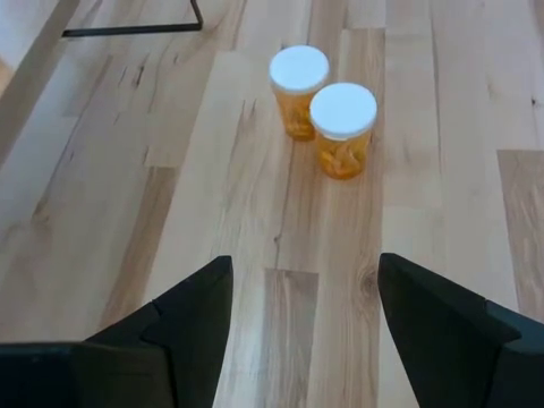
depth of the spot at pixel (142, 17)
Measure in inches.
Roughly 17.6 in.
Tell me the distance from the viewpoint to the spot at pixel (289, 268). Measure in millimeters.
Roughly 275 mm.
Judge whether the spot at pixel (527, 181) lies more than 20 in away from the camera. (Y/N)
N.
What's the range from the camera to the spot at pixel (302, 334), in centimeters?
Roughly 25.1 cm.
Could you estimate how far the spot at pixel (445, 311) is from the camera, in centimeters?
Roughly 7.2 cm.
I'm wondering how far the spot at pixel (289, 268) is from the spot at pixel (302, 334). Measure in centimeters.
Roughly 4.9 cm.
